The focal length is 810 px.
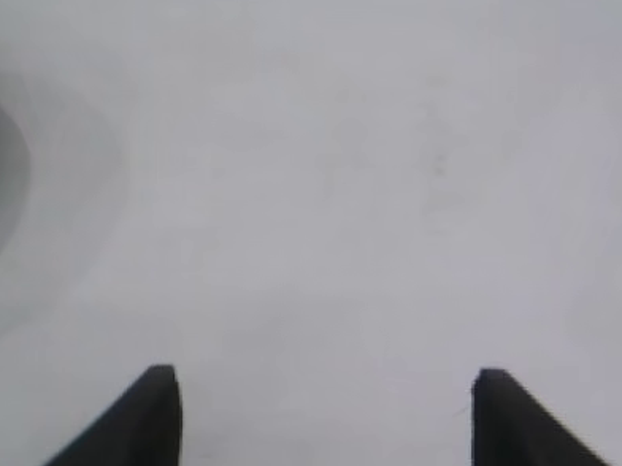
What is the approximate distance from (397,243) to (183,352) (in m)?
0.122

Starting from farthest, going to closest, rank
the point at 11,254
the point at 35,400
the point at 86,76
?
the point at 86,76
the point at 11,254
the point at 35,400

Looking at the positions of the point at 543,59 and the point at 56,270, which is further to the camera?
the point at 543,59

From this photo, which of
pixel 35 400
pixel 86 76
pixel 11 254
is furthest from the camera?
pixel 86 76

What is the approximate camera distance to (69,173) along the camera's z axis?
0.458m

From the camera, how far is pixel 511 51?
0.520m

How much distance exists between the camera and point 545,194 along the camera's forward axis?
0.439 meters

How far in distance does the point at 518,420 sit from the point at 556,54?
1.492 feet

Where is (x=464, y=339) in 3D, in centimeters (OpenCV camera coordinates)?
(7.1, 5.0, 38.0)

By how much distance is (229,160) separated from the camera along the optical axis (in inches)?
18.18

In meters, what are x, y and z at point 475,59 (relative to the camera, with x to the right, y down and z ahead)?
(0.105, -0.111, 0.516)

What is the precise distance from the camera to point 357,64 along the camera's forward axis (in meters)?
0.517

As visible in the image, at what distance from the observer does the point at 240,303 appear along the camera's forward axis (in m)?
0.396

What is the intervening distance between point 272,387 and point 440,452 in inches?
3.09

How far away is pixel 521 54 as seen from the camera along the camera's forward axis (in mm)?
519

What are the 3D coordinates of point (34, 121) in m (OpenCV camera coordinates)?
(-0.164, -0.067, 0.487)

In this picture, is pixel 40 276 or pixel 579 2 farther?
pixel 579 2

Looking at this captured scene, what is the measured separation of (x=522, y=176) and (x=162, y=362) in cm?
21.8

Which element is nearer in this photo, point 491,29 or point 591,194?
point 591,194

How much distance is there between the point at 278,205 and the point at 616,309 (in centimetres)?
17.9

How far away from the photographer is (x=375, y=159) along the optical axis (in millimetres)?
460

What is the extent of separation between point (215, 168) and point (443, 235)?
13.4cm

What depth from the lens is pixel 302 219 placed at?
0.431m
